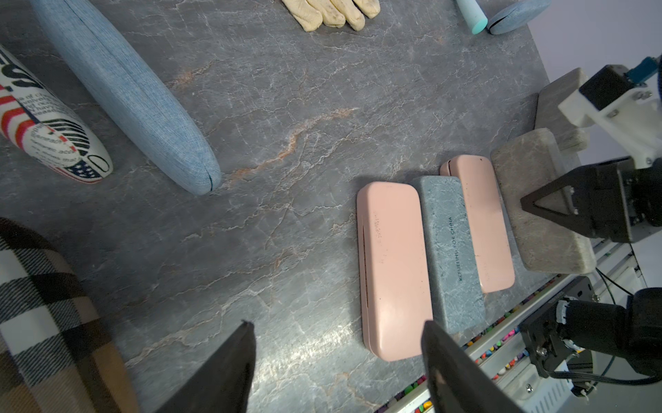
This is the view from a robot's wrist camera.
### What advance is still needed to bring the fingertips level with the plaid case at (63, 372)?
7 mm.

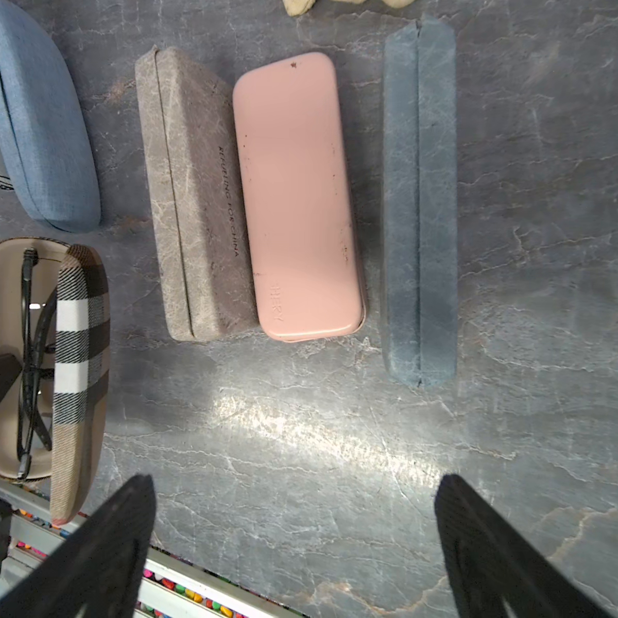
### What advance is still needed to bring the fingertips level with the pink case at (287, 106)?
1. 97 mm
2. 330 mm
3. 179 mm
3. 179 mm

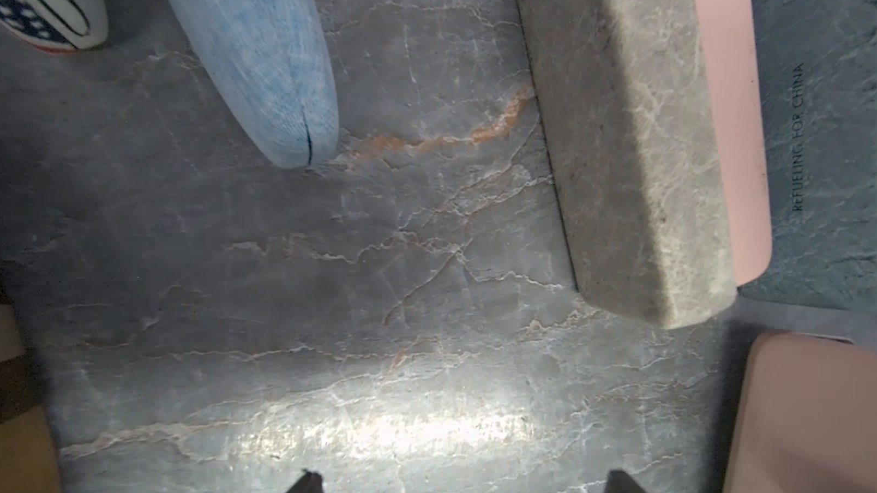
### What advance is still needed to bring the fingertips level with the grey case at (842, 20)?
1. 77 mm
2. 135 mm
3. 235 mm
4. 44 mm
2. 135 mm

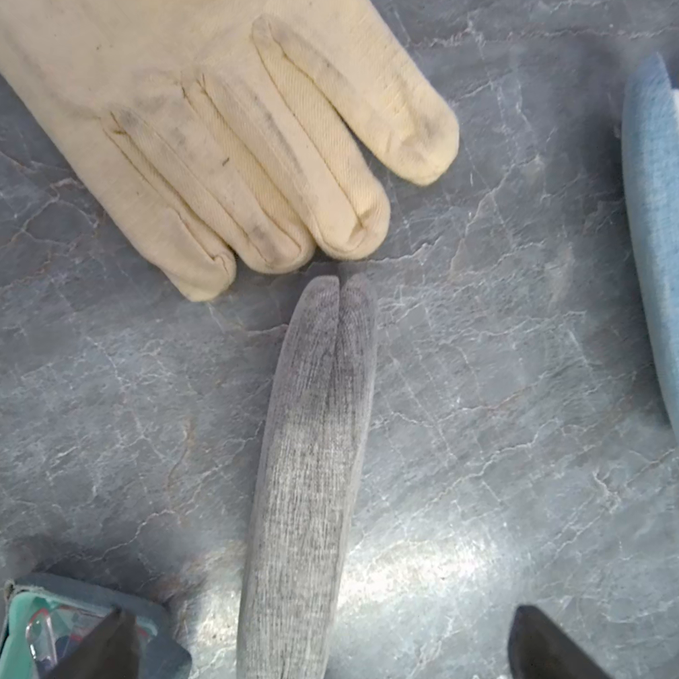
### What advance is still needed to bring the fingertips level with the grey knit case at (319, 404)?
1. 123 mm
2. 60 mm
2. 60 mm

